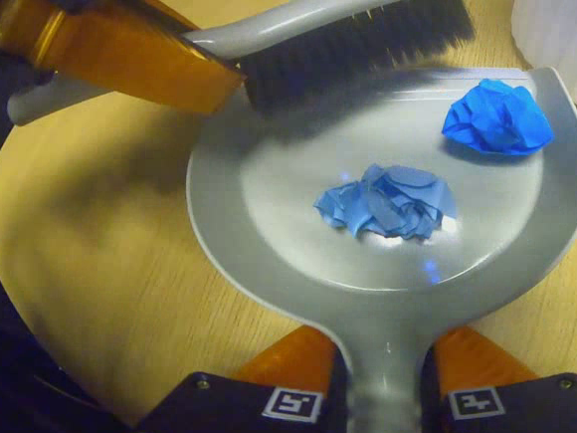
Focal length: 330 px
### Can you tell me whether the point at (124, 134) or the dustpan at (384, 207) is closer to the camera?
the dustpan at (384, 207)

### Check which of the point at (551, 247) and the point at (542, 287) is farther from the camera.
the point at (542, 287)

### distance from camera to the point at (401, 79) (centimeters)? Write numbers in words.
seventeen centimetres

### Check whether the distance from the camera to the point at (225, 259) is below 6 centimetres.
no

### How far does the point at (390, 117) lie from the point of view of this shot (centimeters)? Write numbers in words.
eighteen centimetres

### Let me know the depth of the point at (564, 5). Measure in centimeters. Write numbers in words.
ten centimetres

